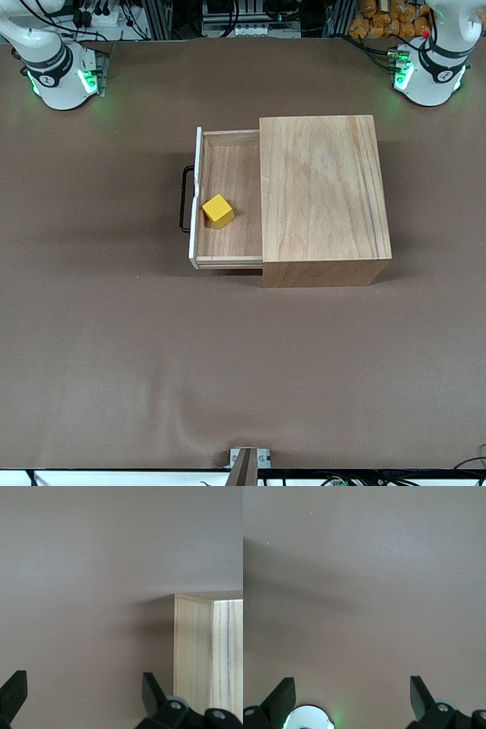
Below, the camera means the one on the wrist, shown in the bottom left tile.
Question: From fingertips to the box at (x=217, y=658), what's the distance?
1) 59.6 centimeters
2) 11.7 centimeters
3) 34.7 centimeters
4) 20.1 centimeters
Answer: 3

